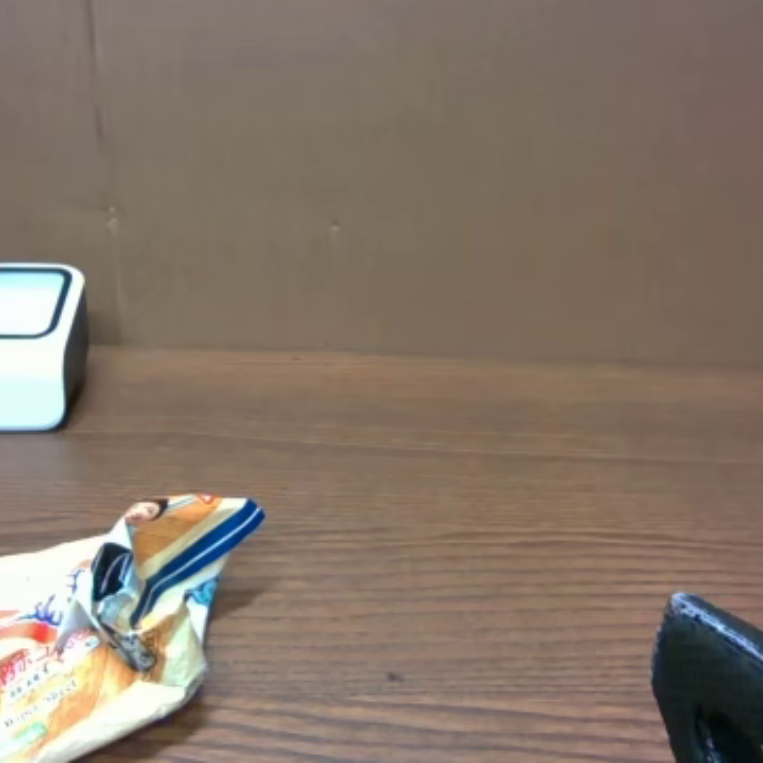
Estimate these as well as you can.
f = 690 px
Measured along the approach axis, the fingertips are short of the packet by 14 centimeters.
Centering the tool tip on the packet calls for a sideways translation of 9 centimeters to the left.
